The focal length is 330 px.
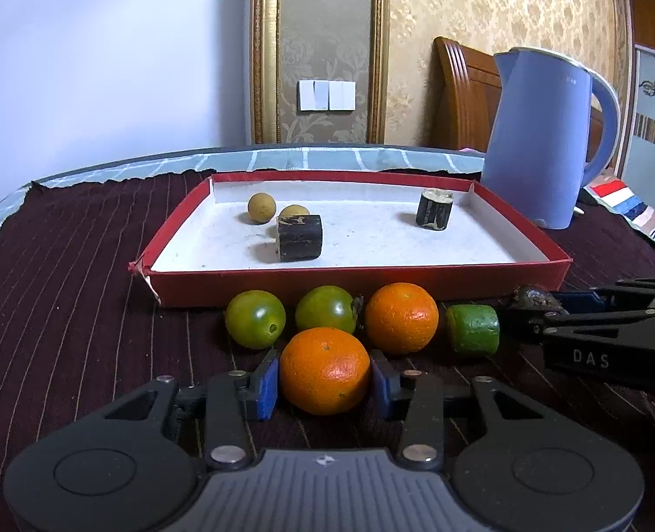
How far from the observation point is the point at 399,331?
0.556 ft

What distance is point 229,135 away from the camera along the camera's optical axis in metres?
0.888

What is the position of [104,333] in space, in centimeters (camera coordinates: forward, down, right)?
(18.1, 4.4, -15.1)

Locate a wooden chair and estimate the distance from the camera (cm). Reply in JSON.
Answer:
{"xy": [463, 94], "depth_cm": 94.1}

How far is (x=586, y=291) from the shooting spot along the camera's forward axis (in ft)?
0.558

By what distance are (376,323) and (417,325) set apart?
0.075ft

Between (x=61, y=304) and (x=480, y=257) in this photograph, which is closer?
(x=61, y=304)

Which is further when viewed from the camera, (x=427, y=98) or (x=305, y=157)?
(x=427, y=98)

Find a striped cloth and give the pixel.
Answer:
[629, 203]

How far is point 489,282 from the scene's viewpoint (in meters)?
0.212

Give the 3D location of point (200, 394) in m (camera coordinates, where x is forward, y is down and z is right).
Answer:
(0.093, 0.041, -0.041)

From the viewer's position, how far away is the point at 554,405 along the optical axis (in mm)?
143

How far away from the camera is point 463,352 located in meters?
0.171

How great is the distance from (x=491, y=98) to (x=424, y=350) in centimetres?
122.0

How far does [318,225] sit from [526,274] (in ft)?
0.532

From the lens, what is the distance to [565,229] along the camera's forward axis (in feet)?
1.186

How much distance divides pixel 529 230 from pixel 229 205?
314mm

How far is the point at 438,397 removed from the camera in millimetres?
84

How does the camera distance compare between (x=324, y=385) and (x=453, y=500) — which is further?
(x=324, y=385)
